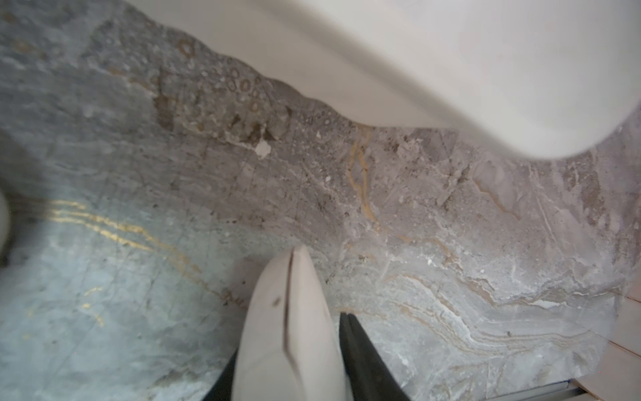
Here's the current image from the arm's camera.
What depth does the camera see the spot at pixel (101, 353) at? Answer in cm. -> ~8.4 cm
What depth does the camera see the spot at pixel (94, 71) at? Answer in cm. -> ~6.9 cm
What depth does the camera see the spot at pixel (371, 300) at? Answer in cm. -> ~12.8 cm
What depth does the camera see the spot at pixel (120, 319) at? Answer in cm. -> ~8.4 cm
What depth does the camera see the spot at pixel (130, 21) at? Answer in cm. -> ~7.0 cm
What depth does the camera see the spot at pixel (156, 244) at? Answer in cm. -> ~8.4 cm
